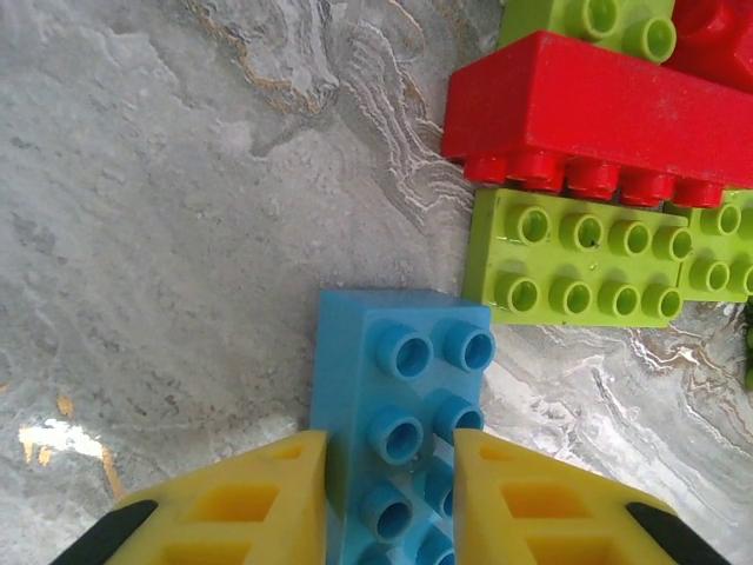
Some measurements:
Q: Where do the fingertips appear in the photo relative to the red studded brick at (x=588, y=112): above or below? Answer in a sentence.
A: In the photo, the fingertips are below the red studded brick at (x=588, y=112).
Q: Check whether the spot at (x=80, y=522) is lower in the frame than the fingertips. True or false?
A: True.
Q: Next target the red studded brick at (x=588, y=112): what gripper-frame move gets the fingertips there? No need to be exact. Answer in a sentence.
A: For the jaws to reach the red studded brick at (x=588, y=112), they need to travel 4 cm to the right, 6 cm up and 2 cm forward.
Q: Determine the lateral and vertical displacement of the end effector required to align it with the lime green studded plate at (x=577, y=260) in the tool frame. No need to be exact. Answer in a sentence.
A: You point straight at the lime green studded plate at (x=577, y=260) after moving 5 cm to the right and 3 cm up.
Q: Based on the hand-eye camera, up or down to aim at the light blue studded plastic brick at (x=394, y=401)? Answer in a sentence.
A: From the wrist cam's viewpoint, getting the tool on the light blue studded plastic brick at (x=394, y=401) means going up.
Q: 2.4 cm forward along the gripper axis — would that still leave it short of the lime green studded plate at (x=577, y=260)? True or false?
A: True
